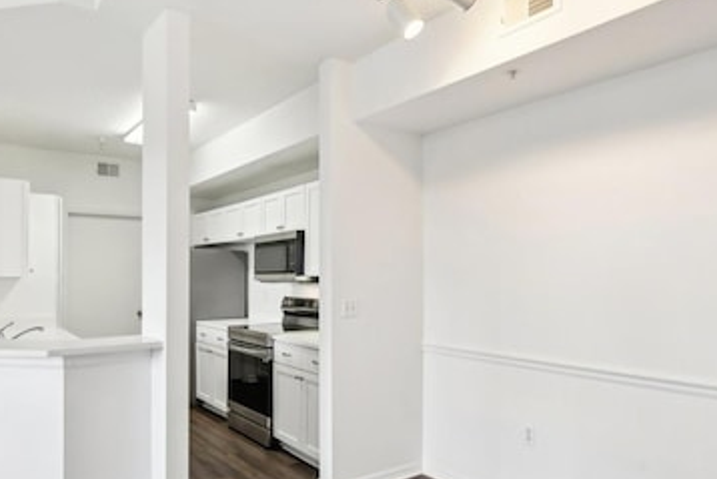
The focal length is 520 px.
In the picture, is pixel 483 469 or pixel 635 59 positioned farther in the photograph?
pixel 483 469

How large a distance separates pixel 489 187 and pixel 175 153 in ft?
6.26

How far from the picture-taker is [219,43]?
3063 mm

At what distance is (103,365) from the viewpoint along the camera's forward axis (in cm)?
246

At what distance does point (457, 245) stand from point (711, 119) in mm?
1443

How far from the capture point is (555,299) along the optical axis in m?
3.05

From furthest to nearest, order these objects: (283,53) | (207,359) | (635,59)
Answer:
1. (207,359)
2. (283,53)
3. (635,59)

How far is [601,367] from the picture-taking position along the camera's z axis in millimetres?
2827

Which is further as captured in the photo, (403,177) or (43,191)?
(43,191)

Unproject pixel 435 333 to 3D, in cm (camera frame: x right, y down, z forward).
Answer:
(50, 66, 362)

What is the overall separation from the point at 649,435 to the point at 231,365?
3.25m

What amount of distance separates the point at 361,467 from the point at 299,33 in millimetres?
2658

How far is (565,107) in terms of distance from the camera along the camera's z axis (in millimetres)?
3080

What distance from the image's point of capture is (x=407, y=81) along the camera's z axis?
310 centimetres

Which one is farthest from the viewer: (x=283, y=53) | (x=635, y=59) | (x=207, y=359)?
(x=207, y=359)

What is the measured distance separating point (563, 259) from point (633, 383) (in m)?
0.72

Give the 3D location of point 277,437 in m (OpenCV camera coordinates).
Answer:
(-0.66, 1.58, 3.93)

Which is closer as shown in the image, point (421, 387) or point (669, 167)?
point (669, 167)

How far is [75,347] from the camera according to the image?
2340 millimetres

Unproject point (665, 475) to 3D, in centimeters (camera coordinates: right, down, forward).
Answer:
(142, 113, 256)

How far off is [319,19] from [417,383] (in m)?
2.39

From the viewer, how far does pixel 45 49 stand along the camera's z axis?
9.67 ft

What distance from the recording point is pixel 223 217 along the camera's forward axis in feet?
17.7
